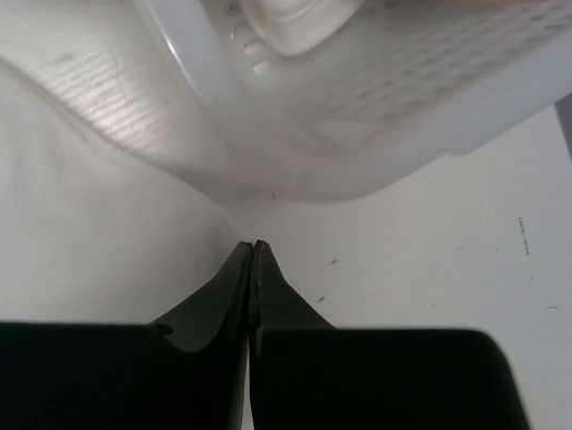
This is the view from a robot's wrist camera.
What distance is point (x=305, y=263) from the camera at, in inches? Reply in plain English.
The depth is 9.1 in.
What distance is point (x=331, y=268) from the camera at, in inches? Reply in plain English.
The depth is 9.3 in.
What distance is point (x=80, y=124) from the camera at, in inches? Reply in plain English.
The depth is 7.3 in.
